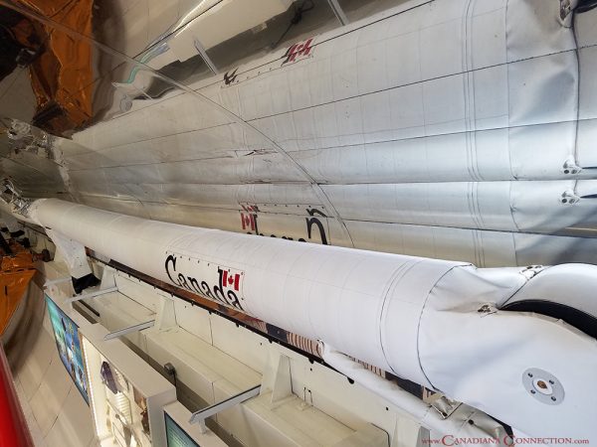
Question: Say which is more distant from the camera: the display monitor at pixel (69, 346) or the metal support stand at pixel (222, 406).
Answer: The display monitor.

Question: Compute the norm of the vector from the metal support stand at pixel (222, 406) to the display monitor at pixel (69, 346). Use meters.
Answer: 2.01 meters.

